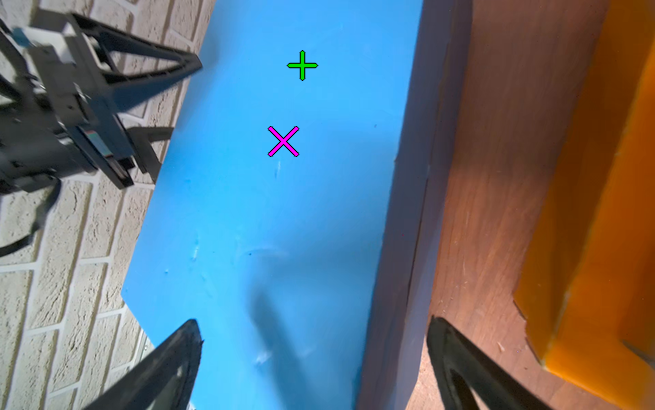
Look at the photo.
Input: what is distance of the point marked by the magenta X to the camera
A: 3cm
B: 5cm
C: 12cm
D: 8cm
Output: C
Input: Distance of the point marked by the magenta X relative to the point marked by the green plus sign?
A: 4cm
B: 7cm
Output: A
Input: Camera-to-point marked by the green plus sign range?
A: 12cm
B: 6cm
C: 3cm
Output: A
